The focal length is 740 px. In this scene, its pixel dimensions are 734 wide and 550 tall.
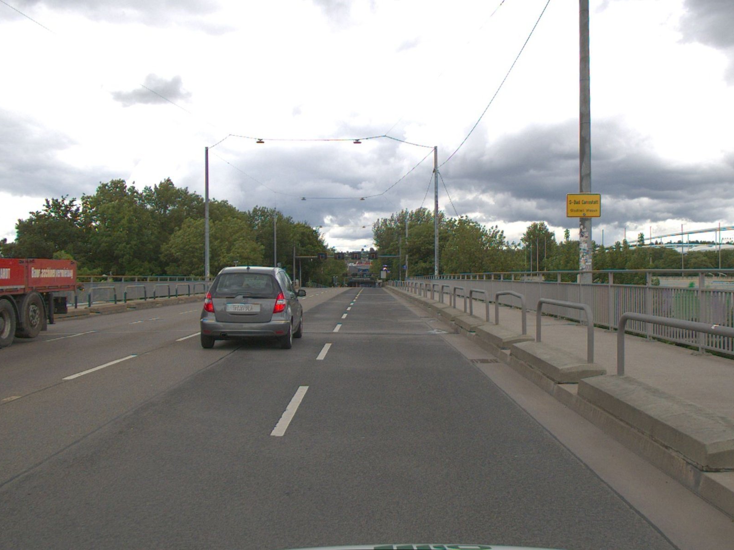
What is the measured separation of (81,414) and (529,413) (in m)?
4.71

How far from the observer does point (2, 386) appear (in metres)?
9.87

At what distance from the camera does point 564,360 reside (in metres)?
9.70

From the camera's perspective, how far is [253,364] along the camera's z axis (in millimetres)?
11898

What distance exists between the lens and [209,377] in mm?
10548

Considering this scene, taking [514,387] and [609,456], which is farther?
[514,387]

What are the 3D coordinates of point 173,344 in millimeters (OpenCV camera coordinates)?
(-3812, 1316, 14793)

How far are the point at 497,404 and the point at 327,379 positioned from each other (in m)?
2.79

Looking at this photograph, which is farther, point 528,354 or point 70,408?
point 528,354

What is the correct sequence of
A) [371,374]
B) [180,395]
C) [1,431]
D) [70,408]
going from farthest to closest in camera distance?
[371,374], [180,395], [70,408], [1,431]

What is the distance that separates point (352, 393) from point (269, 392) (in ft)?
3.42

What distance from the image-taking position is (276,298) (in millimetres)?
13755

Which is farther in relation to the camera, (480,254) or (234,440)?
(480,254)

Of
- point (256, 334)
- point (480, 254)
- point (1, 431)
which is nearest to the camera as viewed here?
point (1, 431)

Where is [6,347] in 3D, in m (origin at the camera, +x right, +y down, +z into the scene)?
(-6.91, 1.33, 14.49)

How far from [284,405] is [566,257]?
193ft

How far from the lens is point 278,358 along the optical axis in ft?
42.0

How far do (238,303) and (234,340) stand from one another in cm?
72

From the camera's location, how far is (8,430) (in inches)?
276

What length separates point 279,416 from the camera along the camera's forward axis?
781 centimetres

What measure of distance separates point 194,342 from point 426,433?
9.36 m

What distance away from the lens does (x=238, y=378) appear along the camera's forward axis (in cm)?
1040

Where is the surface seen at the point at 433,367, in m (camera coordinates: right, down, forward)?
(1.05, 1.40, 11.72)
